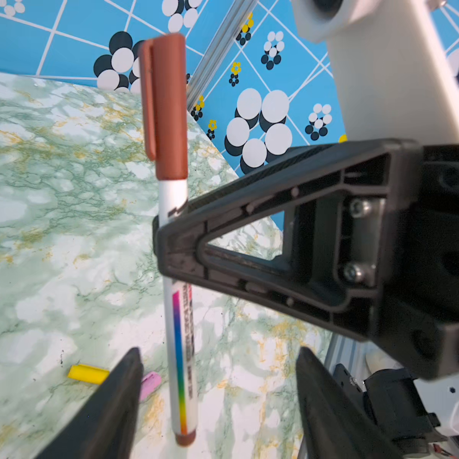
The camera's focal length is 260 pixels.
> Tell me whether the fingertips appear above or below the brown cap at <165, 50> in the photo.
below
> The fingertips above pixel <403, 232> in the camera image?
no
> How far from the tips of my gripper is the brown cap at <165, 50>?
roughly 3.9 in
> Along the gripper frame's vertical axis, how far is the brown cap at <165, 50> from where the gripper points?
up 3.7 in
